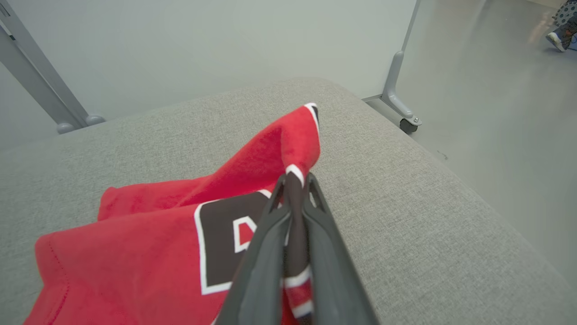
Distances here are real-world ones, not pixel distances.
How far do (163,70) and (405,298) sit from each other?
645 millimetres

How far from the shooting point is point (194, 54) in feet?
1.810

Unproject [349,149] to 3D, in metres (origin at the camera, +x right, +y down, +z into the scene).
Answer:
(0.069, -0.013, 0.248)

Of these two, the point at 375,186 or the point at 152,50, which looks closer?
the point at 375,186

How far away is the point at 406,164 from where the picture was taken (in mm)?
235

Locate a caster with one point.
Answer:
(409, 126)

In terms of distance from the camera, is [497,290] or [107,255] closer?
[107,255]

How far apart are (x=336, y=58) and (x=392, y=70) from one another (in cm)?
26.4

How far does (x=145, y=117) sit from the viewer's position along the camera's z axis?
0.288 meters

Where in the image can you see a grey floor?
(496, 81)

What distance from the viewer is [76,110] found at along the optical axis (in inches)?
20.89

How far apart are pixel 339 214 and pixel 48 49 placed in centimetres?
65.5

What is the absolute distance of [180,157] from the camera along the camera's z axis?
23.5 cm

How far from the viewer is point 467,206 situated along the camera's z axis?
8.10 inches

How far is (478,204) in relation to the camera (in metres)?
0.208

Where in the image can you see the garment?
(135, 252)

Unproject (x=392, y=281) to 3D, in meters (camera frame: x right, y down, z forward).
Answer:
(0.077, 0.088, 0.161)

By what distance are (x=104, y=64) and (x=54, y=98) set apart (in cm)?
14.7

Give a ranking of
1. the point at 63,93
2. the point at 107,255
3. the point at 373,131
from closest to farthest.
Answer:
the point at 107,255 → the point at 373,131 → the point at 63,93

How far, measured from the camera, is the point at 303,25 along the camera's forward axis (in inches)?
23.98
